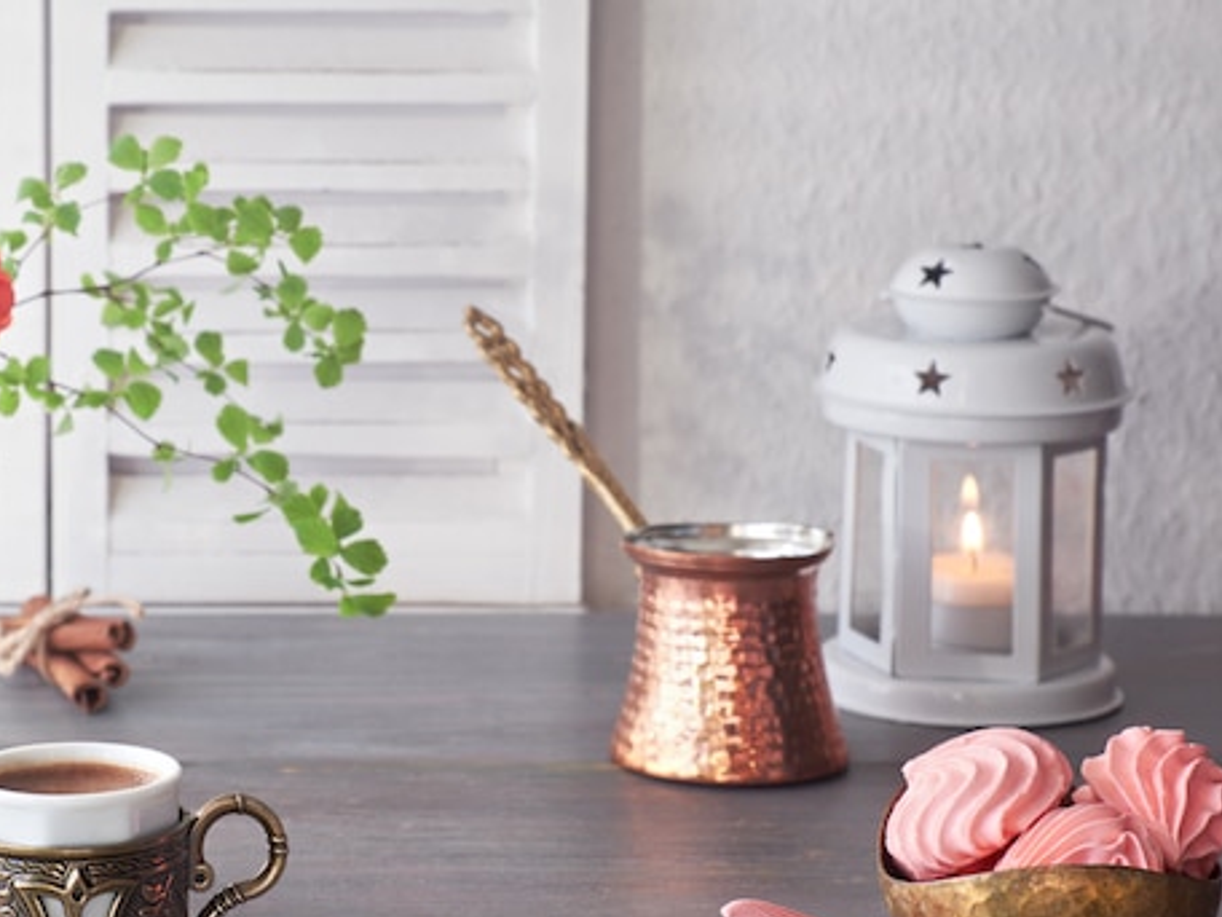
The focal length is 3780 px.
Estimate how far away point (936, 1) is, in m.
1.59
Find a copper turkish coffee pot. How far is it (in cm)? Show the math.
Location: (703, 628)
Endpoints: (472, 307), (799, 778)
Span in pixels = sqrt((799 - 472)^2 + (778 - 307)^2) = 573 px
Physical span ≈ 19.9 cm
Depth = focal length * physical span / span in pixels = 3780 * 19.9 / 573 = 131.3 cm
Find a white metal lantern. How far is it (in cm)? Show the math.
Location: (971, 497)
Endpoints: (971, 722), (976, 245)
Span in pixels = sqrt((976 - 971)^2 + (722 - 245)^2) = 477 px
Physical span ≈ 17.7 cm
Depth = focal length * physical span / span in pixels = 3780 * 17.7 / 477 = 140.3 cm
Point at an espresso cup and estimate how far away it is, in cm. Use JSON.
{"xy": [89, 886], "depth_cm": 103.8}
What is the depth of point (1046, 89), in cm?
159.7
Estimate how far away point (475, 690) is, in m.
1.45
